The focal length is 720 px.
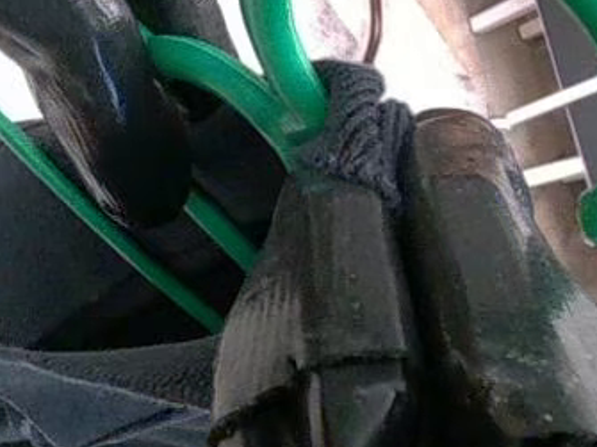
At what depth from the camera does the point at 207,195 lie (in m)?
0.105

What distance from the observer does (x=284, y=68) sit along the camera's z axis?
0.079m

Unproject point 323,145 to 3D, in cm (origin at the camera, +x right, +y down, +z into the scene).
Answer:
(0.3, -0.9, 7.7)

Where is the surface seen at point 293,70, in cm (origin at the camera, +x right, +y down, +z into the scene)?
(-0.1, -1.7, 8.0)

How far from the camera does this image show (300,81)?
0.263 feet

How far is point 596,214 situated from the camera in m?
0.083

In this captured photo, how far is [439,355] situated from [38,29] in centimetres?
5.9

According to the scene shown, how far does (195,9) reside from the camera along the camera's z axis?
10.1cm

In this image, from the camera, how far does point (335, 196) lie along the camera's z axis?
0.069 metres

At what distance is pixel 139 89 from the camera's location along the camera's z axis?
0.298 feet

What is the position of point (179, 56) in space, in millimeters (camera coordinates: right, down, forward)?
(-15, -22, 90)

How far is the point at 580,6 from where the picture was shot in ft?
0.204

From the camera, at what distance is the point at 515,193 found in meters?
0.071
